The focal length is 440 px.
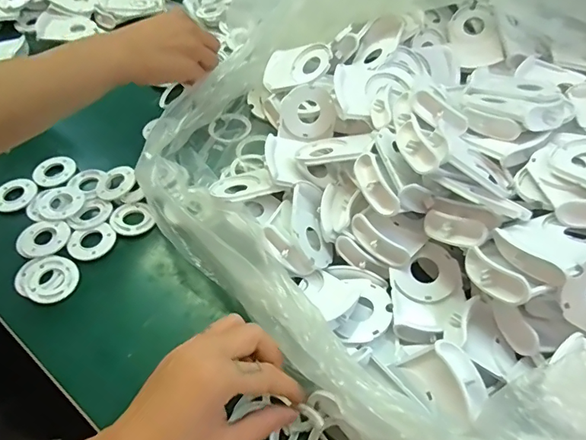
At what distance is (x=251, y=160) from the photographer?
49.3 cm

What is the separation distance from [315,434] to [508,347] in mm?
150

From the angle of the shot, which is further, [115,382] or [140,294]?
[140,294]

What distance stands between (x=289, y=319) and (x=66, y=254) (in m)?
0.242

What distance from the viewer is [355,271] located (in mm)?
381

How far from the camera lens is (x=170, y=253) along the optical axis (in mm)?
421

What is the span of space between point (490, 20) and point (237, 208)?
37.5 cm

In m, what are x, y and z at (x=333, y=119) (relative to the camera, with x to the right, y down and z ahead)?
(0.042, -0.104, 0.451)

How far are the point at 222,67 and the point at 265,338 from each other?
326 mm

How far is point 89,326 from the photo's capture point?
0.381 meters

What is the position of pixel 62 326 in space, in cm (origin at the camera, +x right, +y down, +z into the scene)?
(-20.1, 9.2, 38.1)

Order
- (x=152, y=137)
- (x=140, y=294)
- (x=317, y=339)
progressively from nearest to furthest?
(x=317, y=339) < (x=140, y=294) < (x=152, y=137)

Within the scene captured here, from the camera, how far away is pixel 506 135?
37.3 cm

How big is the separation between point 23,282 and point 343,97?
1.120 ft

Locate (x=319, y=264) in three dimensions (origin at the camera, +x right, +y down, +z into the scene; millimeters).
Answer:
(23, 39, 387)

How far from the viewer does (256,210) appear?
17.36 inches

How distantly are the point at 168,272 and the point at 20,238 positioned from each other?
15.6cm

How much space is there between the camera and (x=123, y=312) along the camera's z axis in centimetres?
38.8

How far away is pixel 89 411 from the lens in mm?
338

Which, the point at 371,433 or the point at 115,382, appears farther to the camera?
the point at 115,382

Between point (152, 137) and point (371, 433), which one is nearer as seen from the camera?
point (371, 433)

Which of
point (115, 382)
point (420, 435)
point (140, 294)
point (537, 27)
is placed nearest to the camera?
point (420, 435)

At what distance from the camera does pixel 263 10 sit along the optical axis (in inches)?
24.30
